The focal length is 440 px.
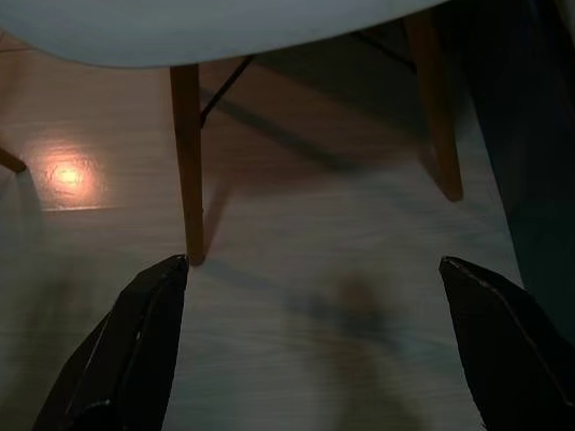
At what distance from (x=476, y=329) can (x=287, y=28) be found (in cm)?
18.1

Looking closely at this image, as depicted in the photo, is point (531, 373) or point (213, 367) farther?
point (213, 367)

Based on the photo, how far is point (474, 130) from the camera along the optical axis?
617 mm

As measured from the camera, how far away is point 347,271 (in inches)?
21.64

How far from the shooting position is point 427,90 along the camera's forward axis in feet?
1.52

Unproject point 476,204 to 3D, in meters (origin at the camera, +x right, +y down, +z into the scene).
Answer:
(0.246, -0.014, 0.567)

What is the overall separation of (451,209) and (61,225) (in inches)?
22.00

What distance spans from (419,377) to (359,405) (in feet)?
0.24

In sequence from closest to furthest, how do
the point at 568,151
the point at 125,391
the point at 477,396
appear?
the point at 125,391, the point at 477,396, the point at 568,151

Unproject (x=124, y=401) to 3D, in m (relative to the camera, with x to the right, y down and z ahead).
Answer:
(-0.025, 0.029, 0.066)

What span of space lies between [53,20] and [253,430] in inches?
17.20

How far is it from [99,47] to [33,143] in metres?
0.61

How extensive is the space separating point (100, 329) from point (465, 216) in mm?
551

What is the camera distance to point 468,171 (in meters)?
0.59

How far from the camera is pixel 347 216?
0.58 metres

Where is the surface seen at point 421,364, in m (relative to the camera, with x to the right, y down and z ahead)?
(0.151, 0.168, 0.490)

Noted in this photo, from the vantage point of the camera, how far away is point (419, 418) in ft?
1.53

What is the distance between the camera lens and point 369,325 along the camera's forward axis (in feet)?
1.70

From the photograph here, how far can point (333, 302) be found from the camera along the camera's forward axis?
53.4 centimetres

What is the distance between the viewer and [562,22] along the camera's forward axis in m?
0.42

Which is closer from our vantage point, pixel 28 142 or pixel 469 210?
pixel 469 210

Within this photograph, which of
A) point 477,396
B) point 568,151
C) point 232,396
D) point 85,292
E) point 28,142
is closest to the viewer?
point 477,396

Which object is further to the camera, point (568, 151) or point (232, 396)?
point (232, 396)
